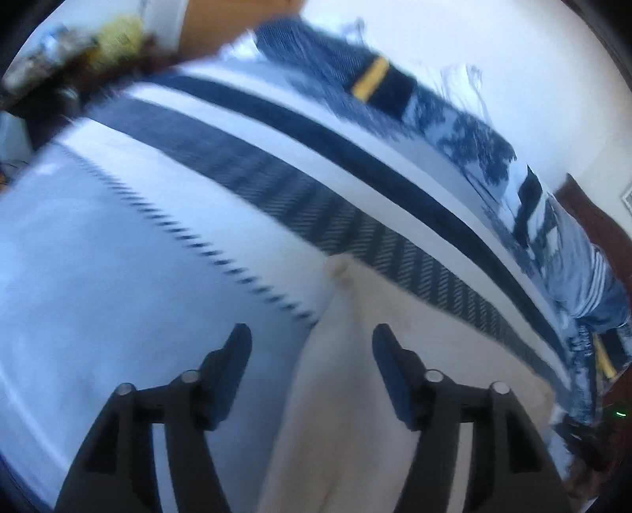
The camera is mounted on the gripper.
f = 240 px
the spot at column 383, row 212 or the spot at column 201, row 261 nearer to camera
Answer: the spot at column 201, row 261
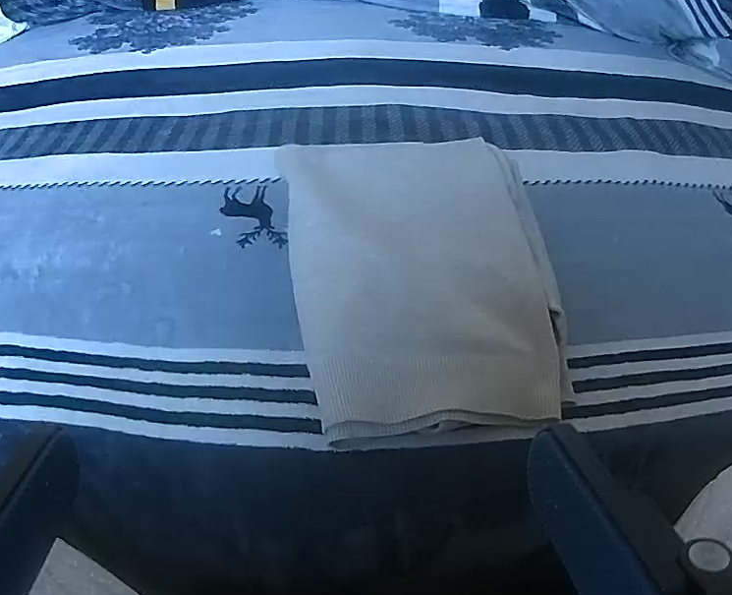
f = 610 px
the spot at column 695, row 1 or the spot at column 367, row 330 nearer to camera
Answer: the spot at column 367, row 330
